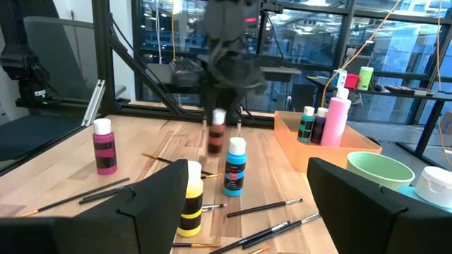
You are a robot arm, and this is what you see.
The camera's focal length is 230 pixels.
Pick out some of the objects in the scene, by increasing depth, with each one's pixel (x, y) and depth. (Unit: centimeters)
white plastic container: [433, 185], 17.9 cm
yellow paint bottle: [189, 226], 29.6 cm
light green bowl: [388, 172], 33.4 cm
blue paint bottle: [236, 159], 36.4 cm
magenta paint bottle: [104, 141], 39.6 cm
pink bottle: [339, 106], 58.2 cm
purple paint bottle: [319, 123], 64.3 cm
teal paint bottle: [306, 127], 65.3 cm
orange box: [287, 123], 72.1 cm
black office chair: [302, 95], 322.8 cm

